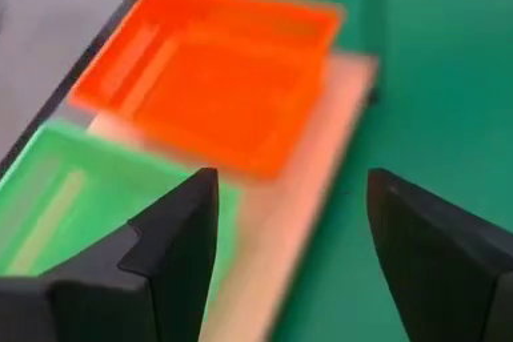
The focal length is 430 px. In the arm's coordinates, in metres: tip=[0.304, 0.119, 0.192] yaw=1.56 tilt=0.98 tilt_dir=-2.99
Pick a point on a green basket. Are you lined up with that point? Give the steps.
Green basket: pixel (80, 182)
Spot straight below the gripper: (350, 325)
Gap right in the image: about -0.172 m
Gap up in the image: about 0.090 m
Image right, in the arm's axes = (cos(yaw), sin(yaw)) = (cos(1.56), sin(1.56)) = (0.011, 1.000)
Image up, in the arm's axes = (-sin(yaw), cos(yaw)) = (-1.000, 0.011)
Move = gap right * image right + gap up * image up = -0.172 * (0.011, 1.000) + 0.090 * (-1.000, 0.011) = (-0.092, -0.171) m
Target = tip + move = (0.304, 0.119) + (-0.092, -0.171) = (0.212, -0.052) m
Length of the move = sqrt((-0.092)^2 + (-0.171)^2) = 0.194 m
Lined up (within 0.02 m)? 0.194 >= 0.02, so no
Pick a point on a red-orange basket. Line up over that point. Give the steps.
Red-orange basket: pixel (204, 69)
Spot straight below the gripper: (350, 325)
Gap right in the image: about -0.086 m
Gap up in the image: about 0.178 m
Image right, in the arm's axes = (cos(yaw), sin(yaw)) = (cos(1.56), sin(1.56)) = (0.011, 1.000)
Image up, in the arm's axes = (-sin(yaw), cos(yaw)) = (-1.000, 0.011)
Move = gap right * image right + gap up * image up = -0.086 * (0.011, 1.000) + 0.178 * (-1.000, 0.011) = (-0.179, -0.084) m
Target = tip + move = (0.304, 0.119) + (-0.179, -0.084) = (0.125, 0.035) m
Length of the move = sqrt((-0.179)^2 + (-0.084)^2) = 0.198 m
Lined up before moving (within 0.02 m)? 0.198 >= 0.02, so no
